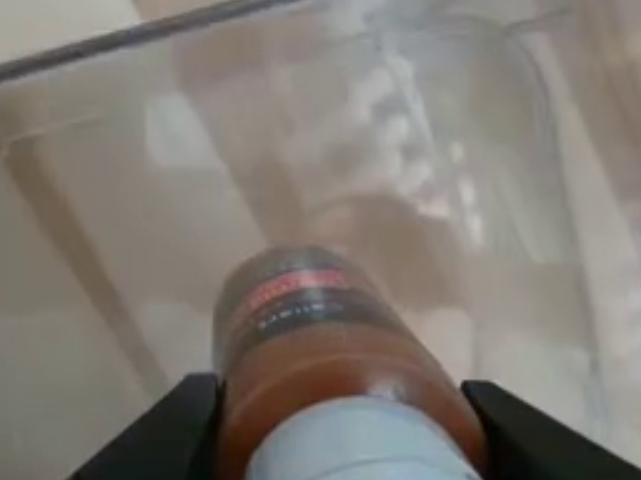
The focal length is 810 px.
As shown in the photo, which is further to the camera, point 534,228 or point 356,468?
point 534,228

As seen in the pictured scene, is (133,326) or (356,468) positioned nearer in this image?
(356,468)

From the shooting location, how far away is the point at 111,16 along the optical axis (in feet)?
0.594

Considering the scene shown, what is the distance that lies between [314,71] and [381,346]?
118mm

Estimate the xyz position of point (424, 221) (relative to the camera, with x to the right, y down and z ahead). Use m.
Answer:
(0.026, -0.005, 0.212)

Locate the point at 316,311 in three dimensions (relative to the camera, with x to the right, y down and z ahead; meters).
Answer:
(-0.001, 0.009, 0.103)

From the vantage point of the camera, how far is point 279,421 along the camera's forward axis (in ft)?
0.275

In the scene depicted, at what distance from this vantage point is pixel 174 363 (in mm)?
197

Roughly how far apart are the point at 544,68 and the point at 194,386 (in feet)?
0.491

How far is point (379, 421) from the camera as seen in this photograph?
0.251 feet

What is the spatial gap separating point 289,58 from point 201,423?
0.409 feet

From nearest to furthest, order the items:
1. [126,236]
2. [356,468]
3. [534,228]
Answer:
[356,468] < [126,236] < [534,228]

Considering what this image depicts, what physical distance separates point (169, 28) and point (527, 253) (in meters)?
0.110

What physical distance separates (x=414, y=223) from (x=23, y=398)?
0.106 meters

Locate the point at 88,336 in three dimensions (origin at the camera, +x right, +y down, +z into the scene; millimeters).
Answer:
(-55, 23, 190)

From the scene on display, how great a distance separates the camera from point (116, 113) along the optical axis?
18.4cm

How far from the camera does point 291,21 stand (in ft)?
0.635

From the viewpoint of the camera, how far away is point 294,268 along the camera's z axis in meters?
0.127

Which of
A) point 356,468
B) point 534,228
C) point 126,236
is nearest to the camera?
point 356,468

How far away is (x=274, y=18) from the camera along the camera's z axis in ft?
0.630

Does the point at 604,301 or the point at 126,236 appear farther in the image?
the point at 604,301

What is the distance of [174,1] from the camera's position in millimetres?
185

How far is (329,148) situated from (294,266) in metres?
0.077
